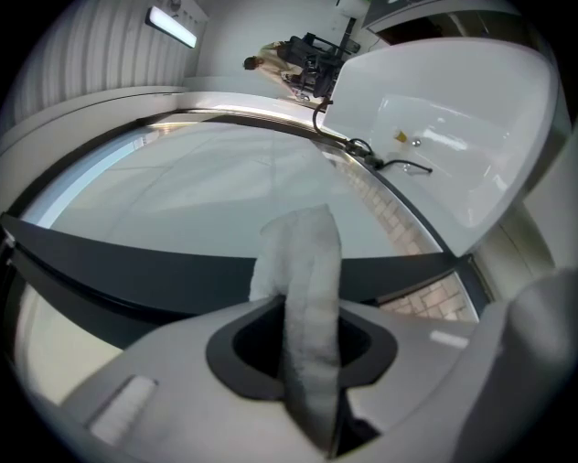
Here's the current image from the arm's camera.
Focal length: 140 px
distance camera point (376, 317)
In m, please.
About 0.063 m

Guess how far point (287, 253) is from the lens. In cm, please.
About 10.8 cm

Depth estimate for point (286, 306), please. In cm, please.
About 9.6 cm

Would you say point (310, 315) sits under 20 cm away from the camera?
Yes

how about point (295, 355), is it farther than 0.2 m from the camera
No

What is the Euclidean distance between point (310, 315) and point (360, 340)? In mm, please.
About 37 mm

